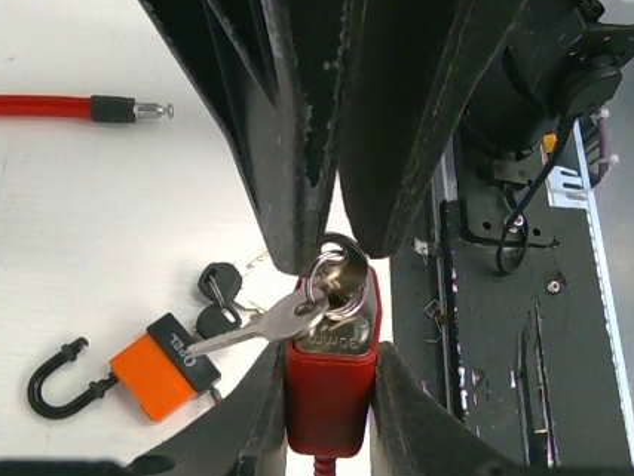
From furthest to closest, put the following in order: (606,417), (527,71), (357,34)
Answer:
(606,417), (527,71), (357,34)

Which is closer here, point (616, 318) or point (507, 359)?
point (507, 359)

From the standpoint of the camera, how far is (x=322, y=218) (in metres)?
0.101

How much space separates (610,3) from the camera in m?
0.292

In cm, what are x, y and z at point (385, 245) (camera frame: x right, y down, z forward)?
(1.3, 0.2, 11.2)

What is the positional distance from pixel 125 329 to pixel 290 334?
0.242m

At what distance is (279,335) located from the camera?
0.363ft

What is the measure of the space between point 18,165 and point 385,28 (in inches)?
12.62

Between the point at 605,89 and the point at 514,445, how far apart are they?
0.222 m

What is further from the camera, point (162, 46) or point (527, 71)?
point (162, 46)

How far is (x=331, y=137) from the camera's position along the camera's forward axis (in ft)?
0.290

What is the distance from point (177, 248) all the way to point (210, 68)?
25.6 cm

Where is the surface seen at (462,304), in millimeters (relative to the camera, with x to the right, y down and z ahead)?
(98, 45, 382)

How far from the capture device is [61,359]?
12.06 inches

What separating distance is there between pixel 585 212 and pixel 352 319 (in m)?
0.381

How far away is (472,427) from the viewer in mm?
349

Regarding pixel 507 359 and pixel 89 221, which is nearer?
pixel 89 221

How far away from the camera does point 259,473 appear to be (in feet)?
0.272

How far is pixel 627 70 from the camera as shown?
1.695 ft

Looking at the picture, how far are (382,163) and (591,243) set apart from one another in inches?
14.86

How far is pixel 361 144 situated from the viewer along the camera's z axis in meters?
0.107

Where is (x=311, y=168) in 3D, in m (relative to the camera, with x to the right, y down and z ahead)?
(-0.001, -0.011, 0.091)

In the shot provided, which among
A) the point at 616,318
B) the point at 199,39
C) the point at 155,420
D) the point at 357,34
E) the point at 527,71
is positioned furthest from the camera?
the point at 616,318
